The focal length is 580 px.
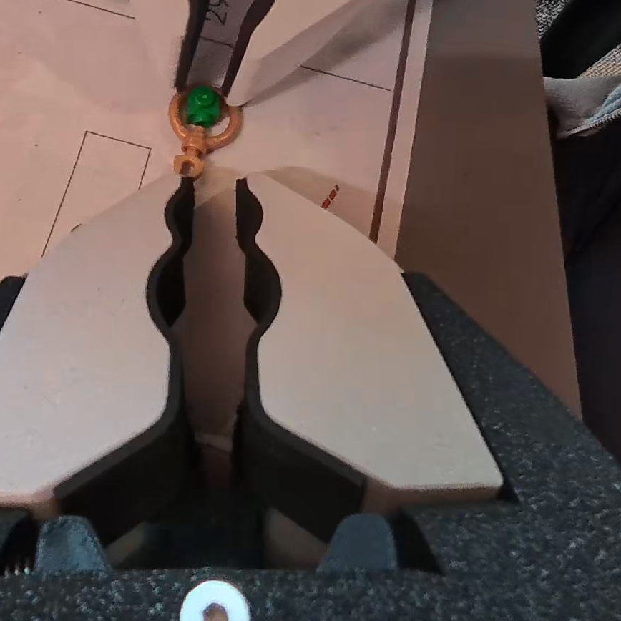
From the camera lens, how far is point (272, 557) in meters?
0.141

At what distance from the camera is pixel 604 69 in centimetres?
99.4

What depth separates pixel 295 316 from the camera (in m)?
0.089

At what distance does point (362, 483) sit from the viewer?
7.0 cm

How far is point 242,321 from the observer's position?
0.144m

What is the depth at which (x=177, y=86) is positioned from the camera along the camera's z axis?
136 mm

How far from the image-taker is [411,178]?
0.163 meters

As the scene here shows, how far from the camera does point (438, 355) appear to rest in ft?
0.283

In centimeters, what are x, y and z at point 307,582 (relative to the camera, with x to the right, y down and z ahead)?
(-0.1, 2.4, 5.8)

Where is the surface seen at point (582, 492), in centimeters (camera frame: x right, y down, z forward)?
(2.8, 1.9, 7.3)

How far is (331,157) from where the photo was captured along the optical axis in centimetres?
15.7
